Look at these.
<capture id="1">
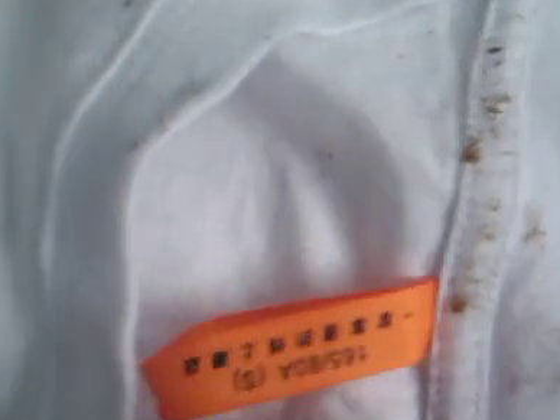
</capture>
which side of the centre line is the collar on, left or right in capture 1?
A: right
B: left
A

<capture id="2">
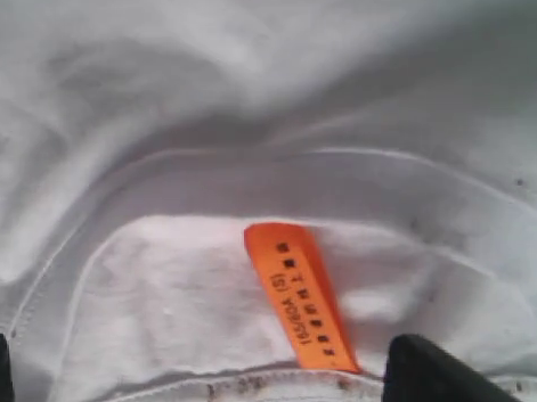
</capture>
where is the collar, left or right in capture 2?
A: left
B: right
A

